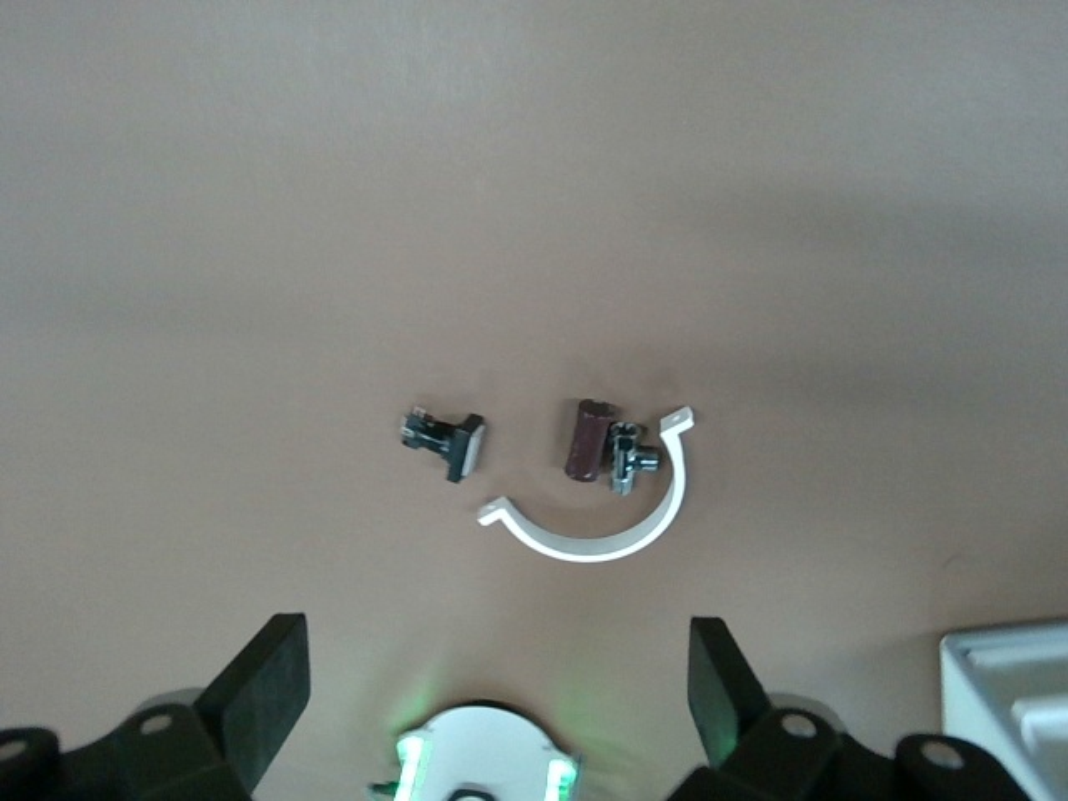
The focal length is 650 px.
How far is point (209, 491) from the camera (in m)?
0.593
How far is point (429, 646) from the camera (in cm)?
64.4
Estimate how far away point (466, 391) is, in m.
0.528
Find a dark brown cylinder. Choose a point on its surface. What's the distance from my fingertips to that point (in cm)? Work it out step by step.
Where the fingertips would meet: pixel (498, 652), depth: about 16.4 cm
Dark brown cylinder: pixel (594, 418), depth: about 50.2 cm
Forward = object depth - fingertip depth = 50.2 - 16.4 = 33.8 cm
Right of the fingertips: about 5.3 cm
Down from the fingertips: about -5.4 cm
Distance = sqrt(forward^2 + right^2 + down^2) = sqrt(33.8^2 + 5.3^2 + (-5.4)^2) = 34.6 cm
